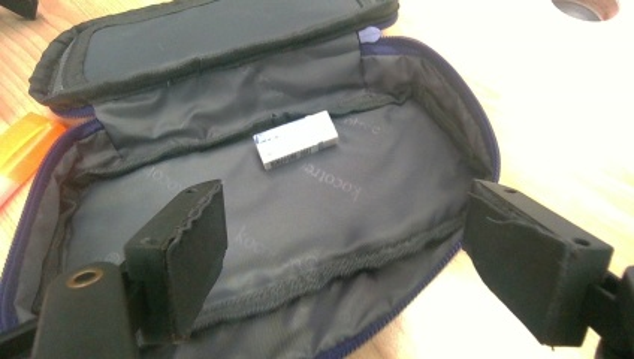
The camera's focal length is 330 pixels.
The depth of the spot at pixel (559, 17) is 240 mm.
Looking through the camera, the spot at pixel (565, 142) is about 191 mm away.
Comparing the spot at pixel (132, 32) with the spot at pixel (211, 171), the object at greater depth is the spot at pixel (132, 32).
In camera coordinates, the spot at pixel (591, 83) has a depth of 211 mm.
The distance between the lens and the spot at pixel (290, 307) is 139 mm.
